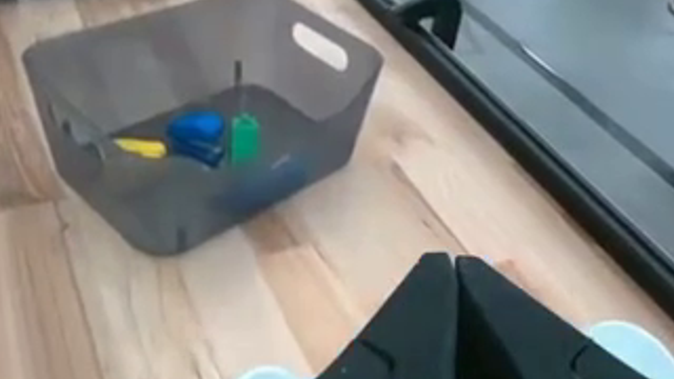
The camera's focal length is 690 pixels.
Prompt: How about the grey bin, does it exceed 0.096 metres across? True or false?
Response: true

Prompt: How far back from the lens is the grey bin?
Response: ~0.467 metres

